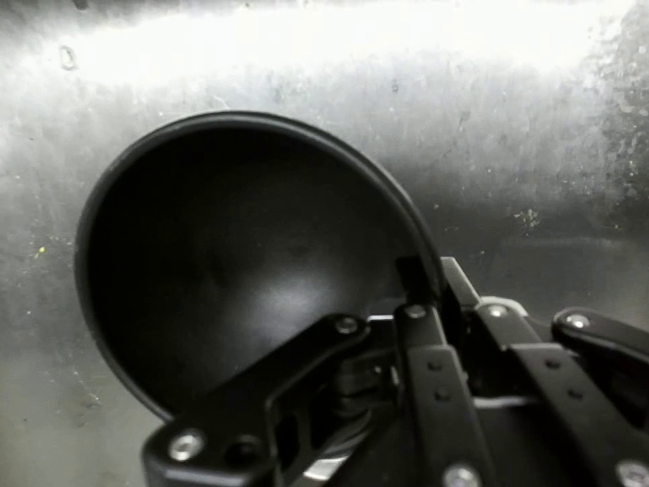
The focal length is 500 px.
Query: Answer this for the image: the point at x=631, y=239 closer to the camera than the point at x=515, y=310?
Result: Nope
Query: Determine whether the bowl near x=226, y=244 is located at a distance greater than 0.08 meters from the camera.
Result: Yep
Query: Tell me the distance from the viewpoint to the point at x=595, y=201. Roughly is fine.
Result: Around 0.21 meters.
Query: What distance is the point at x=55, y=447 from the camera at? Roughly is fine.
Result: 0.27 meters or so.
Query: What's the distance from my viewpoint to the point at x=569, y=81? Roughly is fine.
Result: 0.20 meters, roughly.
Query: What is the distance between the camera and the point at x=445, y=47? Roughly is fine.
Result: Roughly 0.20 meters.
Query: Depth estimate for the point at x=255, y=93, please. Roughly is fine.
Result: Somewhere near 0.21 meters.
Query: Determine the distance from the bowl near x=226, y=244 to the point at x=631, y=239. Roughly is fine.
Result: 0.17 meters
